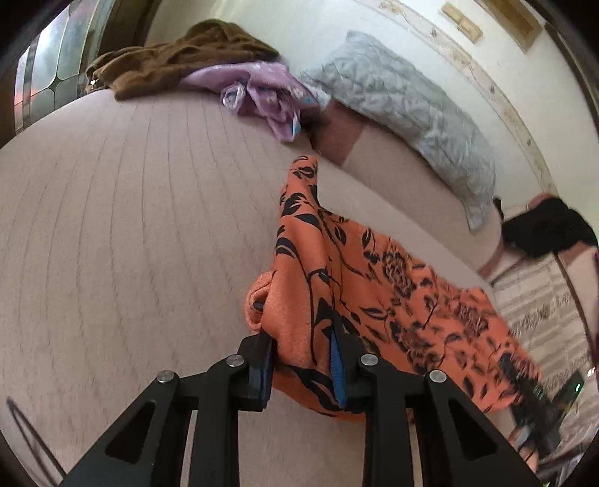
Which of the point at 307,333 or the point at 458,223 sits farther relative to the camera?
the point at 458,223

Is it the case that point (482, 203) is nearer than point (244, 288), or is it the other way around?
point (244, 288)

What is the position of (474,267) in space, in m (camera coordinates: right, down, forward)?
(0.604, 0.038, 0.616)

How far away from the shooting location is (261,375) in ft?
0.227

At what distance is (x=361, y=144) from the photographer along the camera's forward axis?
47.8 cm

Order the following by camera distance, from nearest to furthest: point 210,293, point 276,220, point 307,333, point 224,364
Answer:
point 224,364 → point 307,333 → point 210,293 → point 276,220

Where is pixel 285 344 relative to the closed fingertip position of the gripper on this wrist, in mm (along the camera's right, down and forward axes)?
(-5, 1, -43)

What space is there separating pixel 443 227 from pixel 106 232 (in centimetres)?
71.4

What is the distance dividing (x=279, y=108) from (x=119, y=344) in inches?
17.52

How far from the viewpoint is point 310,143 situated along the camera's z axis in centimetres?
47.9

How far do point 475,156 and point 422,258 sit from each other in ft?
1.108

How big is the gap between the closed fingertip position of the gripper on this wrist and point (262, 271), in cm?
8.5

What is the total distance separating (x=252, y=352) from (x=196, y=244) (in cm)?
13.7

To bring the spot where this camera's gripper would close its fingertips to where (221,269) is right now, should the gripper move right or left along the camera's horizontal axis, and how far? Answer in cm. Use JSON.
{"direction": "left", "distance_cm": 6.5}

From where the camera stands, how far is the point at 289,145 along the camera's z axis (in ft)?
1.343

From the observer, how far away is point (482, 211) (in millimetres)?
485

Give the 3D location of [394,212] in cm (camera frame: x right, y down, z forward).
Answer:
(21.6, -9.9, 47.8)

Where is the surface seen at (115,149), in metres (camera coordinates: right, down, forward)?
(-0.232, -0.136, 0.195)

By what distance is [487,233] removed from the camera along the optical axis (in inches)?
21.42

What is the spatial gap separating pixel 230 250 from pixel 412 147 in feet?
1.568

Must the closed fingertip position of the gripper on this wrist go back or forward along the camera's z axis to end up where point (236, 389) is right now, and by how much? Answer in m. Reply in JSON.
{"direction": "back", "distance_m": 0.067}

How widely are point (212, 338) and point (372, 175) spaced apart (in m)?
0.512

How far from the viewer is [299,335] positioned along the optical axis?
0.089 metres

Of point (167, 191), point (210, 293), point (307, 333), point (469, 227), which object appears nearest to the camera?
point (307, 333)

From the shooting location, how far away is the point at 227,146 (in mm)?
306

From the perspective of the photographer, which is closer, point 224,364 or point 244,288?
point 224,364

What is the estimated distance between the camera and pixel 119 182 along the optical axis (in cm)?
17.6
